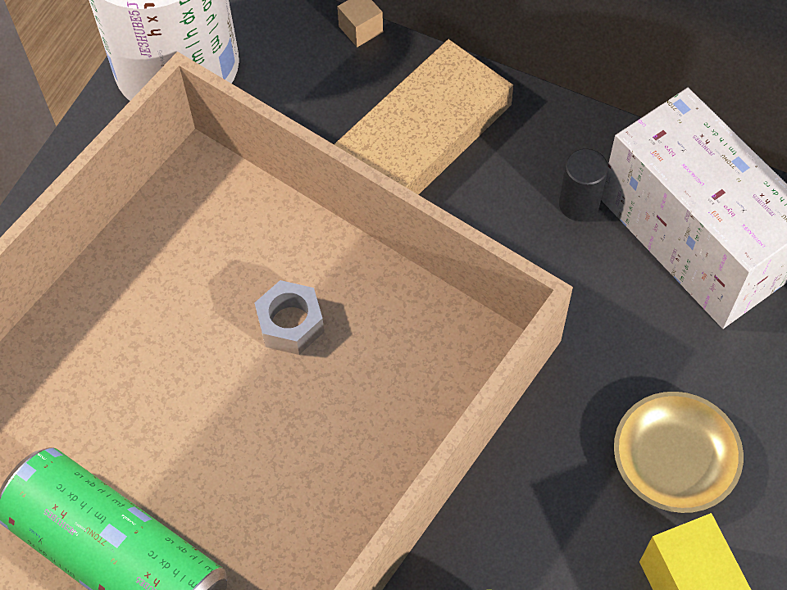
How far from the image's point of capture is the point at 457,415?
33.52 inches

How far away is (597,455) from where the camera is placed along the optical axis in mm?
841

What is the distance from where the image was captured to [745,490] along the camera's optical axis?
830 millimetres

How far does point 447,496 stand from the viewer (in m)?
0.825

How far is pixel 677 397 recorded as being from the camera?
2.763 ft

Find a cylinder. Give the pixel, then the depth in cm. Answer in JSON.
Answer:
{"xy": [583, 184], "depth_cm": 87.5}

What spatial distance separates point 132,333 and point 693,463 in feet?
1.178

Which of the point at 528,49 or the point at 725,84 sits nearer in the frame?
the point at 725,84

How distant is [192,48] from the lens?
2.943ft

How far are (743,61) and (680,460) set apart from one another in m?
0.293

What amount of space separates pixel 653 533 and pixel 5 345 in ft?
1.378

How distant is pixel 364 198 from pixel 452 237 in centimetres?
6.9

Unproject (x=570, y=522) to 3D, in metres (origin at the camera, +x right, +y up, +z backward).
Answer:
(0.105, -0.136, -0.822)

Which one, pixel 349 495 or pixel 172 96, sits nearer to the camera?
pixel 349 495

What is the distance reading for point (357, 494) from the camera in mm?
829

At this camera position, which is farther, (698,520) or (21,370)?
(21,370)

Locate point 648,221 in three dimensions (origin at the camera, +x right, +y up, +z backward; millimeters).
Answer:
(163, 47, -881)

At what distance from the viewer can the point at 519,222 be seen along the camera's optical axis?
0.916 m

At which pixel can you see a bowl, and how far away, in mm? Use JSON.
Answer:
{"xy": [678, 451], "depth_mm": 837}
